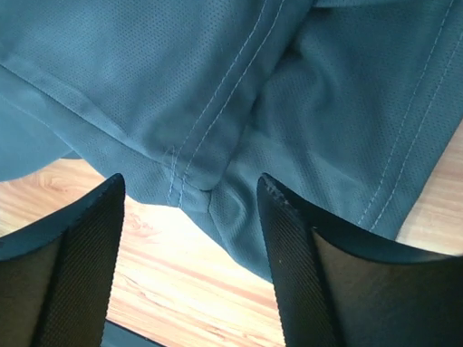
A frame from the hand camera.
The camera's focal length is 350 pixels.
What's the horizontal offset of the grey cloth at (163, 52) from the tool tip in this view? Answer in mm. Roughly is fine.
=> 12 mm left
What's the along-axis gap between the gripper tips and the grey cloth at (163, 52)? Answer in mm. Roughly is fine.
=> 37 mm
